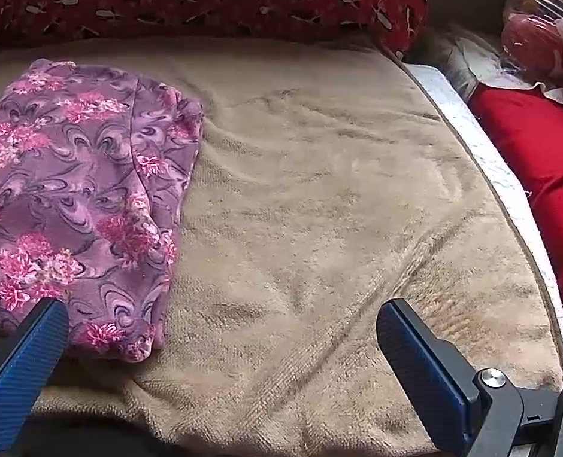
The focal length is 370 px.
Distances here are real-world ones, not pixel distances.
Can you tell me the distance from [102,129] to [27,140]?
7.0cm

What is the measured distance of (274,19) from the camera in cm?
57.0

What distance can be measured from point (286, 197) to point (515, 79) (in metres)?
0.653

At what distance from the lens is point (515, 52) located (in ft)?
2.053

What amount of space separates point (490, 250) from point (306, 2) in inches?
19.69

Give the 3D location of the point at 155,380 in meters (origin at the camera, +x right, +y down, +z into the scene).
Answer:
(-0.073, 0.095, 0.203)

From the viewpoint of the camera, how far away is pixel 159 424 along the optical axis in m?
0.188

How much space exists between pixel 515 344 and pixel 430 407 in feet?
0.718

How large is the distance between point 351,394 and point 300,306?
0.070 metres

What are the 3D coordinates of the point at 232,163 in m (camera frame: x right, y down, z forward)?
(-0.044, -0.058, 0.328)

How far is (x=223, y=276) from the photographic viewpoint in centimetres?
25.4

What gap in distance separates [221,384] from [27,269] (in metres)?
0.147

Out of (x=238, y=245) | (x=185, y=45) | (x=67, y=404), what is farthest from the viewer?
(x=185, y=45)

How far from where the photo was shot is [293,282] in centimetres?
25.9

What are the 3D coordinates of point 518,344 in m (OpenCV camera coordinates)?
(0.189, 0.093, 0.237)

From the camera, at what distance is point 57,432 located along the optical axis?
176 millimetres

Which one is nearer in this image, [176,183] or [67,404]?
[67,404]

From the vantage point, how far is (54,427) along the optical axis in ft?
0.587

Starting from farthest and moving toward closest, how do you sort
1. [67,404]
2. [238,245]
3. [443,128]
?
[443,128] > [238,245] > [67,404]

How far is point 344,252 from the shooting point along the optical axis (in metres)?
0.279

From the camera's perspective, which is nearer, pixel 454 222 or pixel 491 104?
pixel 454 222

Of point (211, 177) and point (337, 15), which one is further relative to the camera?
point (337, 15)

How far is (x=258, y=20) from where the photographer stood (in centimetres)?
56.9
